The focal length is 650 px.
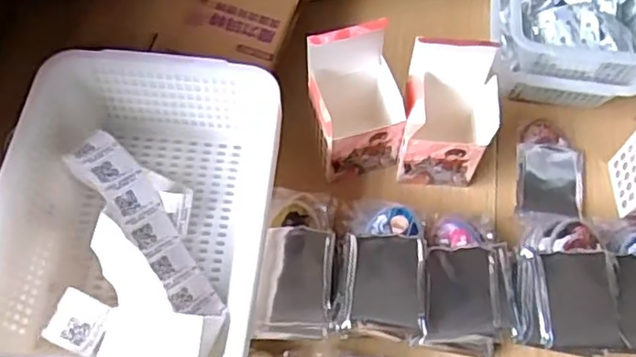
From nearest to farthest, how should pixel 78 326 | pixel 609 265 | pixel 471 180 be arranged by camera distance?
pixel 78 326 < pixel 609 265 < pixel 471 180

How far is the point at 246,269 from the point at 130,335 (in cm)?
13.1

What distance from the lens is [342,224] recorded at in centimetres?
77.0

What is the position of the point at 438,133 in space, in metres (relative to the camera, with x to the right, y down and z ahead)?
(0.158, -0.059, 0.843)

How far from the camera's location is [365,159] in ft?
2.54

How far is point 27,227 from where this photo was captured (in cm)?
67.5

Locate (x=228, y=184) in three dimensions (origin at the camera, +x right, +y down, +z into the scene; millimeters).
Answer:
(-104, 7, 759)

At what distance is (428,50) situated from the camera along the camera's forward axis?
68.4cm

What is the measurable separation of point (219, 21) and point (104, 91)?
156 millimetres

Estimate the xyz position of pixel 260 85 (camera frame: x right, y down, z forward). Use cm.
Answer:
(-6.2, -10.1, 70.6)

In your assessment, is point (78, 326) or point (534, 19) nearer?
point (78, 326)

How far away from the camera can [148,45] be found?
76.6 centimetres

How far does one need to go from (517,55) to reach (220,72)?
37.7 cm

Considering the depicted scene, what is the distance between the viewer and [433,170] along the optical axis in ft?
2.55

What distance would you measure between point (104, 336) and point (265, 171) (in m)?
0.22

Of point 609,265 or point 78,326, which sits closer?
point 78,326

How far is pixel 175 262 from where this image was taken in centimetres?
70.7

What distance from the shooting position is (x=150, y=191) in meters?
0.69

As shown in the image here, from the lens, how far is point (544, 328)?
686mm

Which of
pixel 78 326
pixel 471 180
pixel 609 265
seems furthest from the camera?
pixel 471 180

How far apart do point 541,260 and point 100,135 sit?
495 mm

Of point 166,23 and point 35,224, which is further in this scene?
point 166,23

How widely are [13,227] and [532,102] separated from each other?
63.2 cm
